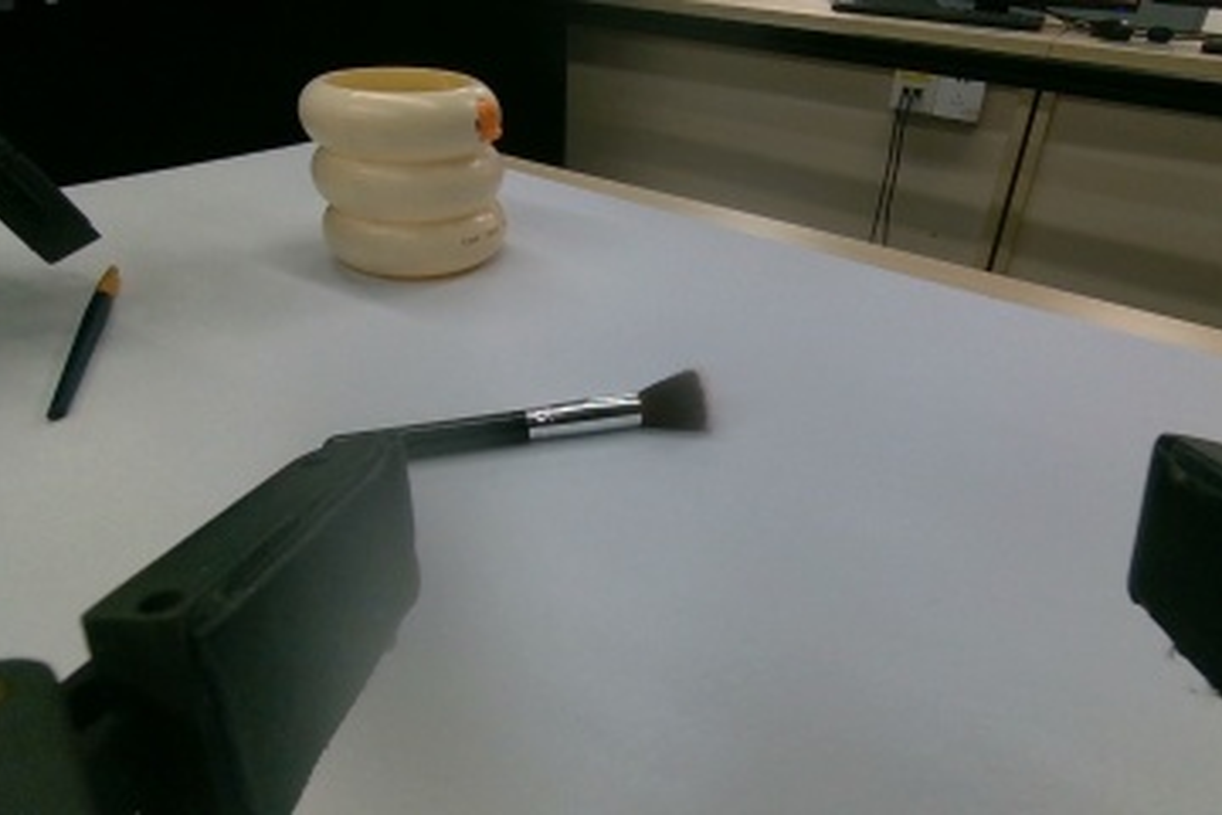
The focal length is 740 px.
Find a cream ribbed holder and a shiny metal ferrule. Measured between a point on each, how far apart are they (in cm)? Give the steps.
Cream ribbed holder: at (402, 123), depth ≈ 36.6 cm
Shiny metal ferrule: at (609, 412), depth ≈ 29.8 cm
Offset across the image ≈ 18.2 cm
Depth offset = 36.6 − 29.8 = 6.8 cm
Total distance = √(offset across the image² + depth offset²) = √(18.2² + 6.8²) = 19.4 cm
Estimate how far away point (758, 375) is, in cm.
35.0
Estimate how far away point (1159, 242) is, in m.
1.37
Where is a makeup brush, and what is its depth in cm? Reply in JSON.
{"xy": [667, 405], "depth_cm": 30.2}
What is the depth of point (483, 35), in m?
1.30
